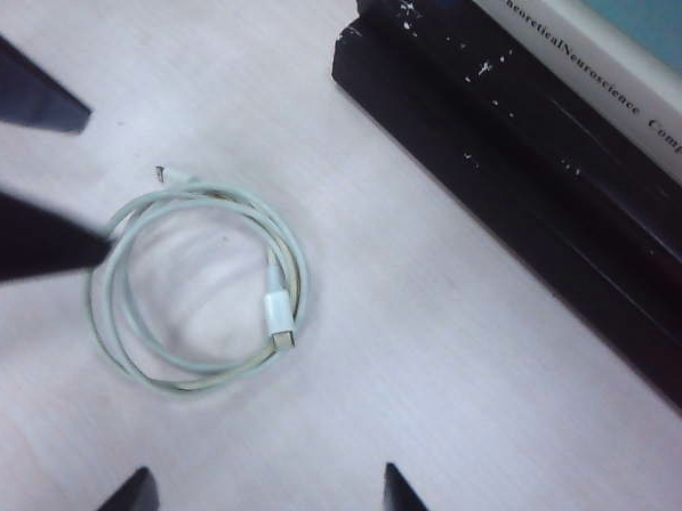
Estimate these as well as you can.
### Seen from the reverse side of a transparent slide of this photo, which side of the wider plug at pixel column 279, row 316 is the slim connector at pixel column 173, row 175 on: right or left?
Right

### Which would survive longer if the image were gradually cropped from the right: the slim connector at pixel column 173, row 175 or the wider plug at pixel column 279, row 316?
The slim connector

